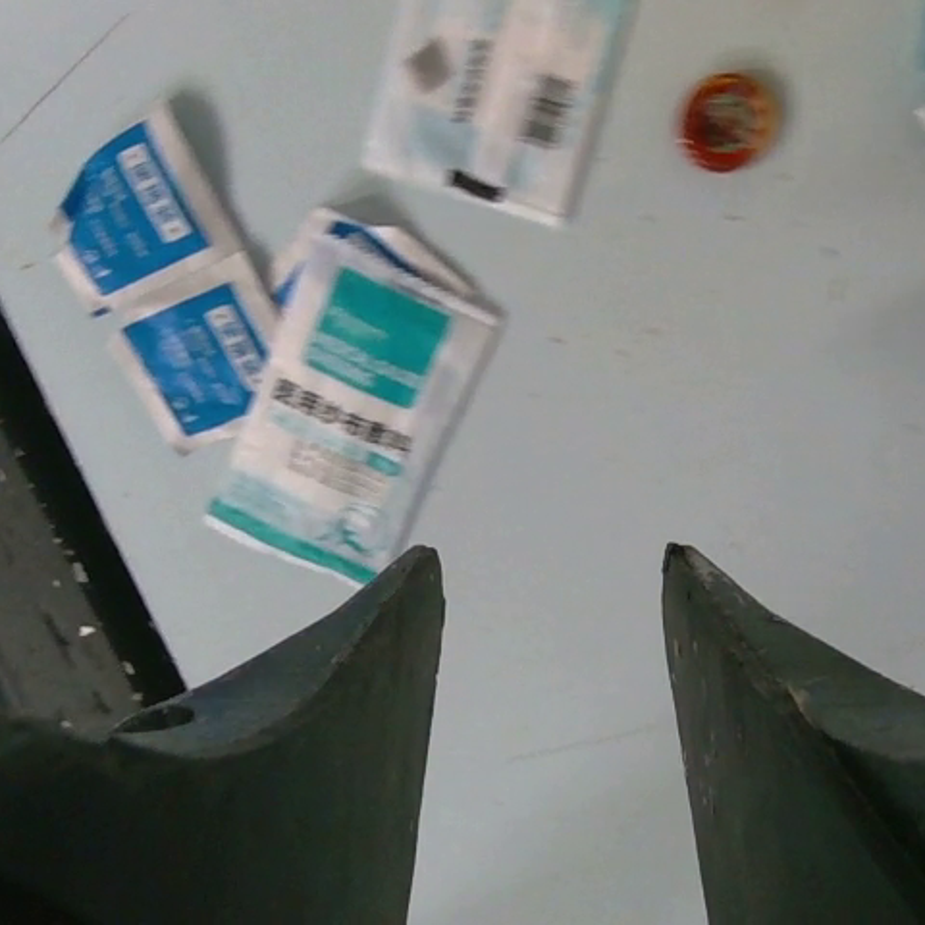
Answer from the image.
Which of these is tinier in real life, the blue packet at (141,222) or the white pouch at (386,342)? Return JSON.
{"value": "blue packet"}

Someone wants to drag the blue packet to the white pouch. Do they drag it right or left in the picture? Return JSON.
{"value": "right"}

